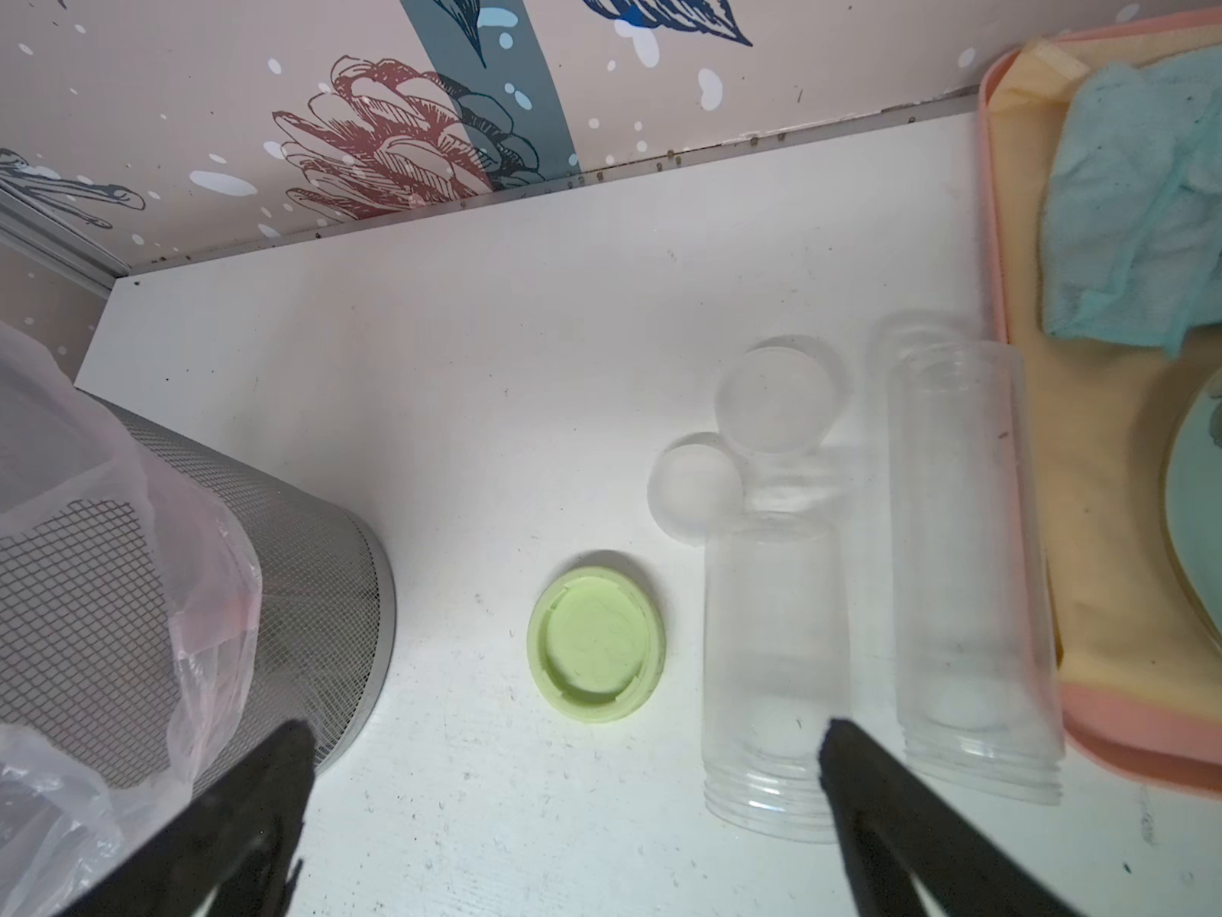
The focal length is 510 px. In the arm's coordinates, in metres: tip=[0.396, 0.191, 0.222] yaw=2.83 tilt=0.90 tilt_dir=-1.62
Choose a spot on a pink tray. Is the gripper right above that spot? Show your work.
Pink tray: at (1173, 750)
Going straight down, the gripper lands at: (688, 705)
Error right in the image ≈ 0.198 m
Error up in the image ≈ -0.013 m
Image right, in the arm's axes = (cos(yaw), sin(yaw)) = (cos(2.83), sin(2.83)) = (-0.952, 0.307)
Image up, in the arm's axes = (-sin(yaw), cos(yaw)) = (-0.307, -0.952)
Move = error right × image right + error up × image up = 0.198 × (-0.952, 0.307) + (-0.013) × (-0.307, -0.952) = (-0.185, 0.073) m
Target = tip + move = (0.396, 0.191) + (-0.185, 0.073) = (0.211, 0.264) m
Distance to move = √((-0.185)² + 0.073²) = 0.199 m
Lined up (within 0.02 m)? 0.199 ≥ 0.02, so no
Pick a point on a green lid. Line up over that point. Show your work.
Green lid: at (597, 641)
Going straight down, the gripper lands at: (688, 705)
Error right in the image ≈ -0.048 m
Error up in the image ≈ 0.032 m
Image right, in the arm's axes = (cos(yaw), sin(yaw)) = (cos(2.83), sin(2.83)) = (-0.952, 0.307)
Image up, in the arm's axes = (-sin(yaw), cos(yaw)) = (-0.307, -0.952)
Move = error right × image right + error up × image up = -0.048 × (-0.952, 0.307) + 0.032 × (-0.307, -0.952) = (0.036, -0.045) m
Target = tip + move = (0.396, 0.191) + (0.036, -0.045) = (0.432, 0.146) m
Distance to move = √(0.036² + (-0.045)²) = 0.058 m
Lined up before the move (within 0.02 m)? 0.058 ≥ 0.02, so no
